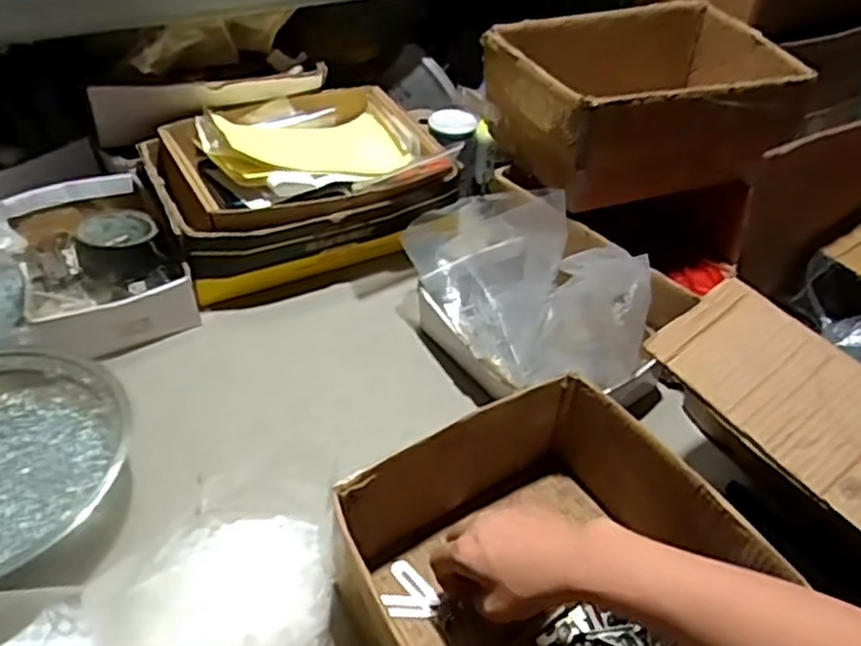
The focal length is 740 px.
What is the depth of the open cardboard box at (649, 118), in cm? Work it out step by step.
Edge pixels: (493, 120), (816, 77)
Actual size ≈ 41.0 cm
Size in pixels = √((816 − 493)² + (120 − 77)²) = 326 px
Distance from the camera = focal length × actual size / size in pixels = 740 × 41.0 / 326 = 93.1 cm
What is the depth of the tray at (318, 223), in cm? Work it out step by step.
Edge pixels: (182, 254), (455, 158)
Actual size ≈ 37.0 cm
Size in pixels = √((455 − 182)² + (254 − 158)²) = 289 px
Distance from the camera = focal length × actual size / size in pixels = 740 × 37.0 / 289 = 94.7 cm
